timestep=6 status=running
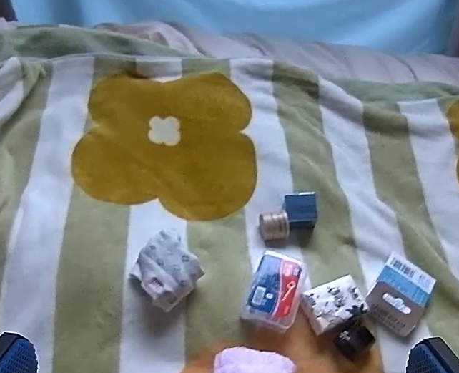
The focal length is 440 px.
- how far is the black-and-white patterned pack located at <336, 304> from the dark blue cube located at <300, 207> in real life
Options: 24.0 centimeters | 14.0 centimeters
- 14.0 centimeters
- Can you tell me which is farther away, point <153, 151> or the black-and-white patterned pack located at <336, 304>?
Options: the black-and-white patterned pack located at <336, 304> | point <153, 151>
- point <153, 151>
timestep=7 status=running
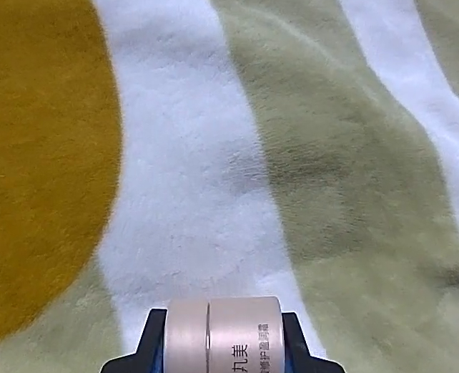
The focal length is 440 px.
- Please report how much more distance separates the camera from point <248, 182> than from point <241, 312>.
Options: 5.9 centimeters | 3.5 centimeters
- 3.5 centimeters
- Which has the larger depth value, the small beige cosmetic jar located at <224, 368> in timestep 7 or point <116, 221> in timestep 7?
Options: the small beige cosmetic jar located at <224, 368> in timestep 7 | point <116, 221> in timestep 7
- point <116, 221> in timestep 7
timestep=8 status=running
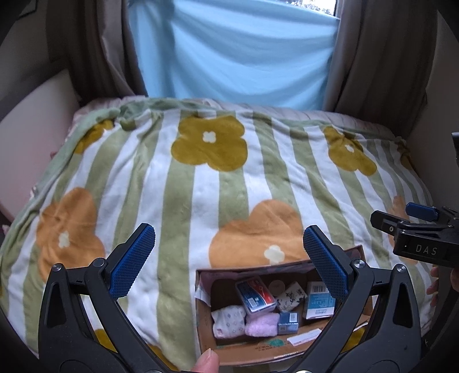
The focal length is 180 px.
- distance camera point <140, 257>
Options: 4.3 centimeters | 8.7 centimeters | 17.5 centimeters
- 8.7 centimeters
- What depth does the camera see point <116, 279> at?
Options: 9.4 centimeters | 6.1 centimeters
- 6.1 centimeters
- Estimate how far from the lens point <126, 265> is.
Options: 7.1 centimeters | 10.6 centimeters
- 7.1 centimeters
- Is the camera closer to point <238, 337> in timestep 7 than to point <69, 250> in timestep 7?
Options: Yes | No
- Yes
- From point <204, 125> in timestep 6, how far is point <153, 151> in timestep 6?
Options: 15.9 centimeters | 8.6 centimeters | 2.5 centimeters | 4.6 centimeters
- 8.6 centimeters
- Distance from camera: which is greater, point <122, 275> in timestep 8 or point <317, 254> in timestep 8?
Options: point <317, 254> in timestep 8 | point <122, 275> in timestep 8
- point <317, 254> in timestep 8
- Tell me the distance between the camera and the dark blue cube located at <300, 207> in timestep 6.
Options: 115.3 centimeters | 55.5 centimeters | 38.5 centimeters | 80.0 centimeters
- 55.5 centimeters
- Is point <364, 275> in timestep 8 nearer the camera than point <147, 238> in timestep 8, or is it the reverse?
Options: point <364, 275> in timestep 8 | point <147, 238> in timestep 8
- point <364, 275> in timestep 8
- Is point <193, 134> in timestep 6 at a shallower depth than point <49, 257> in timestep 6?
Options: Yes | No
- No
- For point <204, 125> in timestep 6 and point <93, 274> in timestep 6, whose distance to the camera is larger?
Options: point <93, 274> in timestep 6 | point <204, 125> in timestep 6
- point <204, 125> in timestep 6
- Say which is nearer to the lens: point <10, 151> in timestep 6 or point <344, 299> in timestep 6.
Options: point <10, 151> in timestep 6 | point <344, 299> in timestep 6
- point <344, 299> in timestep 6
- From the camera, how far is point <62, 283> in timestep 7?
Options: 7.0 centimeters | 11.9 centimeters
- 11.9 centimeters
